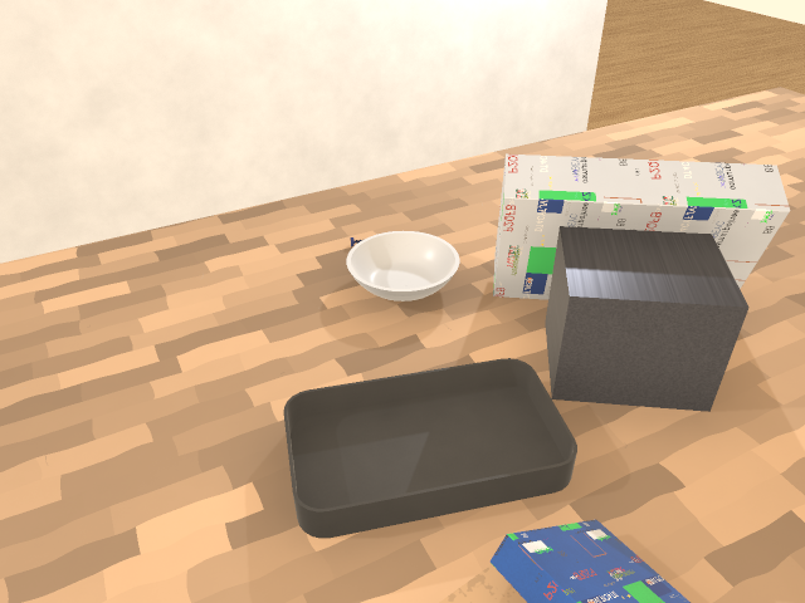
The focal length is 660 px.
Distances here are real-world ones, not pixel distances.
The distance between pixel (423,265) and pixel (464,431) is 162 mm.
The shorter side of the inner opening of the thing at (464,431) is 77 mm.
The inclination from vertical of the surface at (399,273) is 90 degrees.
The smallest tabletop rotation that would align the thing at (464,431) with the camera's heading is 77 degrees.
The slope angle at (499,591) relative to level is 0 degrees.
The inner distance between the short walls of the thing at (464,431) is 137 mm.
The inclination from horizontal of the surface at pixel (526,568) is 56 degrees.
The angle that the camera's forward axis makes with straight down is 54 degrees.
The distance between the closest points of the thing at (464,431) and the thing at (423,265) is 75 mm.
